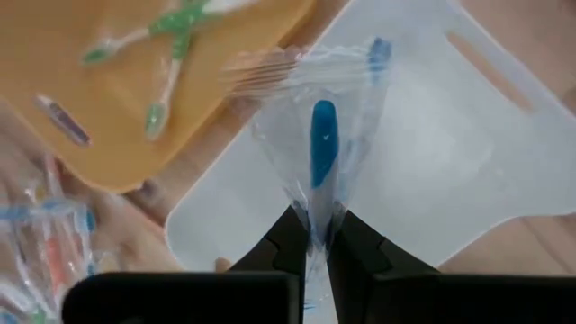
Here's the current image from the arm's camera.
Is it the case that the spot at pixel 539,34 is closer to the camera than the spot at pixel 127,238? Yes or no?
Yes
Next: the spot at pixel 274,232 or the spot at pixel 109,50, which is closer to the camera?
The spot at pixel 274,232
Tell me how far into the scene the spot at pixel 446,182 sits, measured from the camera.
8.3 inches
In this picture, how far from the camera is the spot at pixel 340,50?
8.0 inches
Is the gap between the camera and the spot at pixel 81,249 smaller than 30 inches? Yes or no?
Yes
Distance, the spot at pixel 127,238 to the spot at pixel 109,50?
6.8 inches
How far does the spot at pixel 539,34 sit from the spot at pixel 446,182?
4.2 inches
